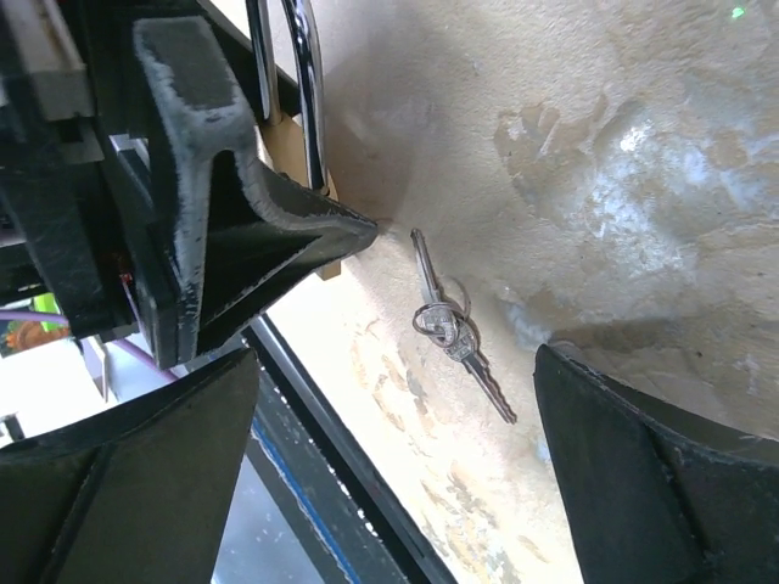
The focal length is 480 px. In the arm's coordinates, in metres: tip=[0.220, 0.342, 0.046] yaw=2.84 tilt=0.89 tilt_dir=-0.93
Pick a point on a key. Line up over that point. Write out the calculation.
Key: pixel (464, 352)
Where the gripper would land: (464, 322)
Error right in the picture ~ 0.000 m
Error up in the picture ~ -0.011 m
Picture right, in the arm's axes = (cos(yaw), sin(yaw)) = (cos(2.84), sin(2.84)) = (-0.955, 0.297)
Picture up, in the arm's axes = (-sin(yaw), cos(yaw)) = (-0.297, -0.955)
Move = error right * picture right + error up * picture up = 0.000 * (-0.955, 0.297) + (-0.011) * (-0.297, -0.955) = (0.003, 0.011) m
Target = tip + move = (0.220, 0.342) + (0.003, 0.011) = (0.223, 0.353) m
Distance to move = sqrt(0.003**2 + 0.011**2) = 0.011 m
Lined up before the move (within 0.02 m)? 0.011 < 0.02, so yes
